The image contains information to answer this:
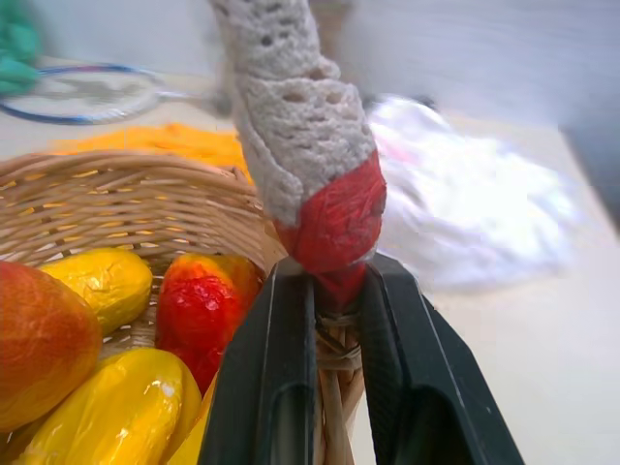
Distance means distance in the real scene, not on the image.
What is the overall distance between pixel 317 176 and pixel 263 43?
0.93 inches

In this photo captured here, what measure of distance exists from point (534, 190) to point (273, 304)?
1.215 ft

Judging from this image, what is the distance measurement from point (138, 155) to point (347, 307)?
163mm

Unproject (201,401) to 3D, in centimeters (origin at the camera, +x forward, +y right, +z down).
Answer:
(16.7, -4.5, 7.5)

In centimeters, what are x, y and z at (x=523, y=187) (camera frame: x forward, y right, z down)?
(35.6, 20.7, -4.1)

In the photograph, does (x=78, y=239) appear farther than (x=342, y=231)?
Yes

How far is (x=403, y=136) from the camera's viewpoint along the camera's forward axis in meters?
0.400

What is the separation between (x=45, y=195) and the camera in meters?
0.197

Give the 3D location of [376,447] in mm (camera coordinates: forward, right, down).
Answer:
(70, 13, 40)

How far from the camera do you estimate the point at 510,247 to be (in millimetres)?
318

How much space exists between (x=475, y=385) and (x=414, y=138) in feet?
1.204

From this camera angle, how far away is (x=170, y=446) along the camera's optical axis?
0.498 feet

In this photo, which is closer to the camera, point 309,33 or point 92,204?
point 309,33

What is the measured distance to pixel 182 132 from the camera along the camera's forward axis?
1.443 ft

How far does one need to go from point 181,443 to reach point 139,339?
0.334 ft

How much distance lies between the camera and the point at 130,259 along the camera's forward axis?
20.7 cm

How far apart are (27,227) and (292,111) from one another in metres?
0.198

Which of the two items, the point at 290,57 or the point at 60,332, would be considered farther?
the point at 60,332

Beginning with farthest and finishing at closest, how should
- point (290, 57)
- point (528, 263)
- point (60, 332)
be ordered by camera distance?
point (528, 263)
point (60, 332)
point (290, 57)

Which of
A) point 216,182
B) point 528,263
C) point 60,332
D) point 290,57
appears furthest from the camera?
point 528,263

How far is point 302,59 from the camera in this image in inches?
2.49

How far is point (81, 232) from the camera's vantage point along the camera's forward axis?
0.212 metres

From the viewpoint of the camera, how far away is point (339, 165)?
0.063 m
